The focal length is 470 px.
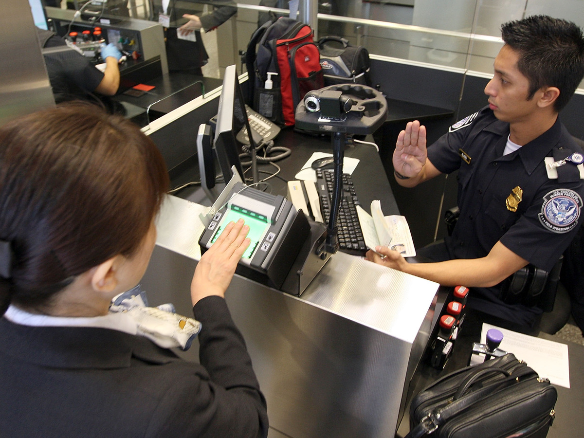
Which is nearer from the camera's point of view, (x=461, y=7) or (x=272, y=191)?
(x=272, y=191)

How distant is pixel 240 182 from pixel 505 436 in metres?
0.80

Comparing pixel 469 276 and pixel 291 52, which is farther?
pixel 291 52

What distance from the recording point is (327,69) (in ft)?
8.07

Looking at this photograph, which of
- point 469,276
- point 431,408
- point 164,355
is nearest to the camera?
point 164,355

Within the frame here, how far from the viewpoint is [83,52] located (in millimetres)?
2826

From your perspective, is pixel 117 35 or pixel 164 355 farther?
pixel 117 35

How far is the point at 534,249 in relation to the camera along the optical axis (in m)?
1.52

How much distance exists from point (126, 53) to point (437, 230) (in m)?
2.19

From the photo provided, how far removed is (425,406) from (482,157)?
106cm

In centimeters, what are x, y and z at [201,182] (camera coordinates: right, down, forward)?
(-31, -12, 159)

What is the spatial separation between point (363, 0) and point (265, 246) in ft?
13.7

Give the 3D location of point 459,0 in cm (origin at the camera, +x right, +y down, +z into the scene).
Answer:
(113, -148, 321)

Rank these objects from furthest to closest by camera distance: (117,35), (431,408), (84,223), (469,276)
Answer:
1. (117,35)
2. (469,276)
3. (431,408)
4. (84,223)

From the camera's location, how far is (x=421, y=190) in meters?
2.69

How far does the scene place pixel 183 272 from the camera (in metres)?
1.22

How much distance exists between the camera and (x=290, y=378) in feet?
4.03

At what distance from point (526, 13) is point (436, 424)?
3789mm

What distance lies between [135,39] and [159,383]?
2.73 meters

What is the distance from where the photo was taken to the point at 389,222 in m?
1.68

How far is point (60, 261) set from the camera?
1.93 ft

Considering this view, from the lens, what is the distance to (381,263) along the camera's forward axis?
1.44 metres

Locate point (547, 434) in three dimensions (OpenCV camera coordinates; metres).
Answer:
(0.63, 0.53, 1.19)
